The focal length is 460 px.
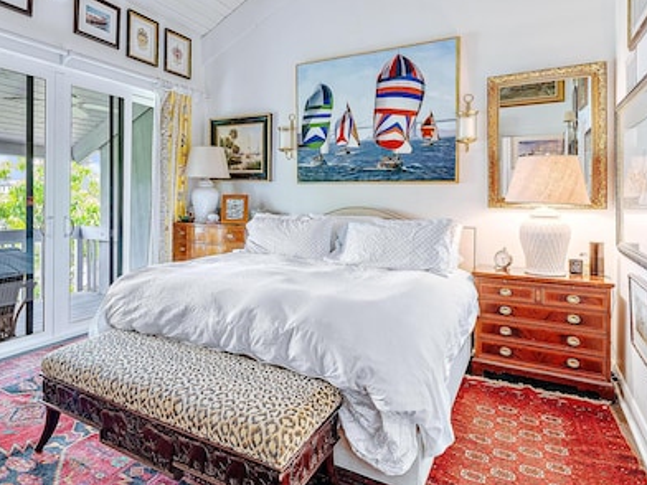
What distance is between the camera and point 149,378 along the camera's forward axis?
1.76 metres

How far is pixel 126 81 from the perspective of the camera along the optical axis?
12.7ft

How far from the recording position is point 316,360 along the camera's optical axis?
1.90 m

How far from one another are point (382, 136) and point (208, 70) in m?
2.13

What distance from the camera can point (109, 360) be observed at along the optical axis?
6.22 feet

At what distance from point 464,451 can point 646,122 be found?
175cm

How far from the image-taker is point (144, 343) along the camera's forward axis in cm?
210

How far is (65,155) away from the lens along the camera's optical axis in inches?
135

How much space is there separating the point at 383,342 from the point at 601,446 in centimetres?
140

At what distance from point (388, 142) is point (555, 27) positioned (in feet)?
4.57

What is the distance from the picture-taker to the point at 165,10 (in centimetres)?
410

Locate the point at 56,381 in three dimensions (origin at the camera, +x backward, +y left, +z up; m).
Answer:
(-1.94, 1.19, -0.62)

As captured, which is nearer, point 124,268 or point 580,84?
point 580,84

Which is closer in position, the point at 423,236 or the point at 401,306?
the point at 401,306

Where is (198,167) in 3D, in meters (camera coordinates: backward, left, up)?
(-4.32, 1.23, 0.73)

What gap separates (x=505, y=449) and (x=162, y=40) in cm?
421

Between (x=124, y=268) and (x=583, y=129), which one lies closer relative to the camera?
(x=583, y=129)

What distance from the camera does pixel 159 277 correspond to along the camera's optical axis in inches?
96.3

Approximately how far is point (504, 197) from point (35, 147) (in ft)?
11.7

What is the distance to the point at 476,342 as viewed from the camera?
133 inches

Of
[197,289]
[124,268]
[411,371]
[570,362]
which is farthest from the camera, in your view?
[124,268]

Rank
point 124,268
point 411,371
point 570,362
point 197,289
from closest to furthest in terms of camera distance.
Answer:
point 411,371 → point 197,289 → point 570,362 → point 124,268

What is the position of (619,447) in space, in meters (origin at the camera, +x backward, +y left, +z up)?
(-2.52, -1.39, -0.97)
